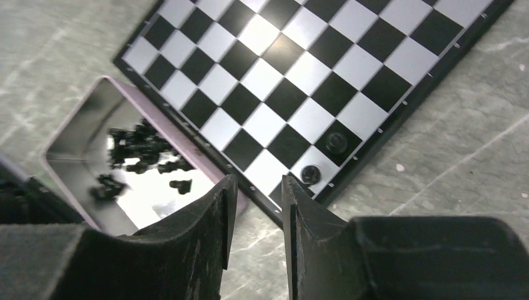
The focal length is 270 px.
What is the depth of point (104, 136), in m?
0.314
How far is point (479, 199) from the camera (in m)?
0.229
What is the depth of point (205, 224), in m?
0.081
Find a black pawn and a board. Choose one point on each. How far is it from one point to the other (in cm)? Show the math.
Black pawn: pixel (311, 175), depth ≈ 24.5 cm
Board: pixel (271, 74), depth ≈ 26.1 cm
Gap across the image ≈ 10.2 cm
Depth gap = 26.1 - 24.5 = 1.6 cm
Straight-line distance = √(gap across the image² + depth gap²) = √(10.2² + 1.6²) = 10.3 cm
